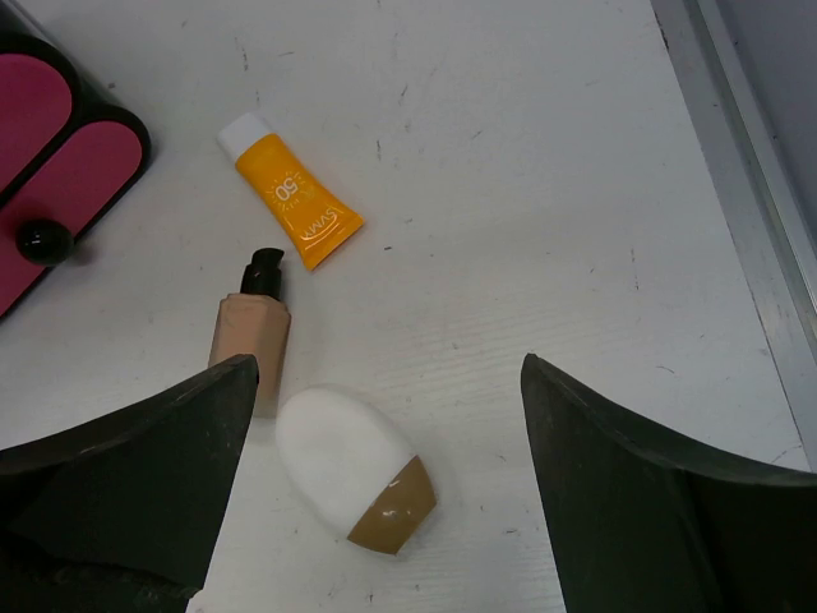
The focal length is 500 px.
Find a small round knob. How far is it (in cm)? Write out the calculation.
Location: (44, 239)
Edge pixels: (44, 220), (44, 264)
Span in the image = 264 - 220 = 44 px
Actual span ~ 2.8 cm
Distance = focal length * actual span / span in the image = 500 * 2.8 / 44 = 31.8 cm
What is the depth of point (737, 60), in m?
0.299
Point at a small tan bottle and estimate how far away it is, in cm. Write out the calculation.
Location: (253, 316)
Edge pixels: (215, 323), (286, 336)
Span in the image = sqrt((286 - 215)**2 + (336 - 323)**2) = 72 px
Actual span ~ 4.0 cm
Distance = focal length * actual span / span in the image = 500 * 4.0 / 72 = 27.8 cm
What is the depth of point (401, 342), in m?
0.293
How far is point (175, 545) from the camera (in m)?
0.100
